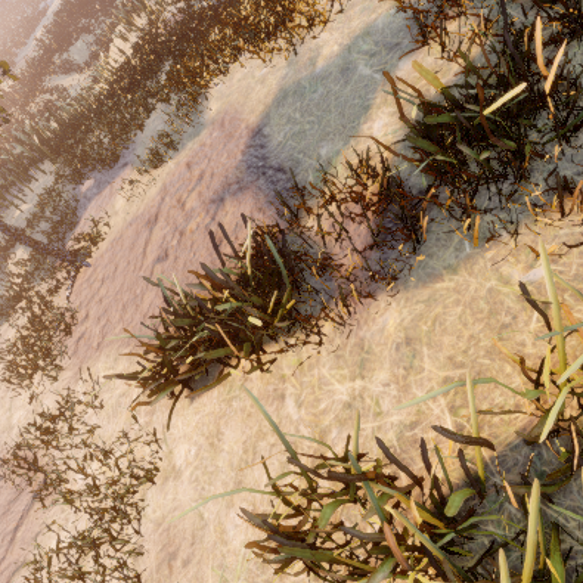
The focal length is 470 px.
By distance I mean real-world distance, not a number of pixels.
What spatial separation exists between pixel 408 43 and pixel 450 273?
3.82 m

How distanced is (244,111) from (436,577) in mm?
8015

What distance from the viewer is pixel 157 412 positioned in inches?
265

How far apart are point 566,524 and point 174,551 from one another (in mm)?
4039

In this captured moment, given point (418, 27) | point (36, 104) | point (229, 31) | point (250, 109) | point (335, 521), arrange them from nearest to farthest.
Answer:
point (335, 521) → point (418, 27) → point (250, 109) → point (229, 31) → point (36, 104)

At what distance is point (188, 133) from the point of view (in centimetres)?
1025

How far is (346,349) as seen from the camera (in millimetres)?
5033

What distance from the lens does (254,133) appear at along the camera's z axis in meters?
8.33

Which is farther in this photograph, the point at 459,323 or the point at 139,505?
the point at 139,505

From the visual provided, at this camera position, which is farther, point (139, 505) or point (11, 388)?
point (11, 388)

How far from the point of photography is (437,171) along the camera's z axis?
508 centimetres

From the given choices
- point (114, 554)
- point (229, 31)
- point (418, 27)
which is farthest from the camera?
point (229, 31)

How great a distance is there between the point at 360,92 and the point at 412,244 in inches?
116

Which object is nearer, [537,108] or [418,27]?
[537,108]

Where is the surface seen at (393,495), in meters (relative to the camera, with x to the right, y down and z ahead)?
(0.76, 1.51, 3.47)

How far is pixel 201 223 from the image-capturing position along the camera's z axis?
822 cm

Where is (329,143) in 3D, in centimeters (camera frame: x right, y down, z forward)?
(56, -211, 676)

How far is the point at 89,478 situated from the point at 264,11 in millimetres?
9040

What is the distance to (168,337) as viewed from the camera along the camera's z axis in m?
6.11

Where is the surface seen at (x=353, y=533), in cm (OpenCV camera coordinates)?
(42, 164, 319)

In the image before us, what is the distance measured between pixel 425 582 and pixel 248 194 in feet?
19.4

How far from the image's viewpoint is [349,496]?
4.14m

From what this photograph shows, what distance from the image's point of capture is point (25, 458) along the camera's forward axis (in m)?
7.81
